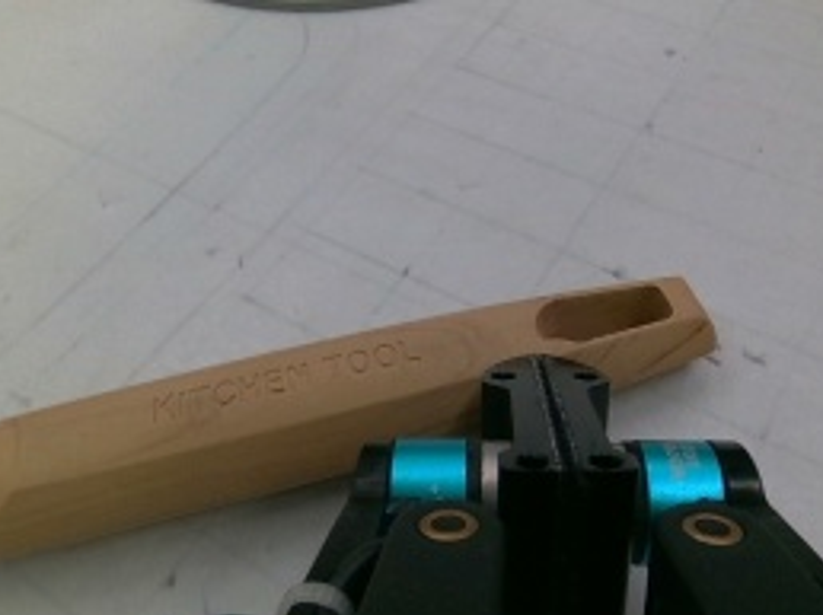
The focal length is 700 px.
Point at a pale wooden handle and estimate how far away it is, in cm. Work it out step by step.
Location: (275, 422)
Opposite edges: (283, 351), (315, 478)
Span in pixels = √((315 - 283)² + (478 - 351)²) = 131 px
Actual span ≈ 2.0 cm
Distance from the camera = focal length · actual span / span in pixels = 700 · 2.0 / 131 = 10.7 cm
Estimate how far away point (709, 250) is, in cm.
13.4
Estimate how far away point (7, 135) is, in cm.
15.8
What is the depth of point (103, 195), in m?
0.147
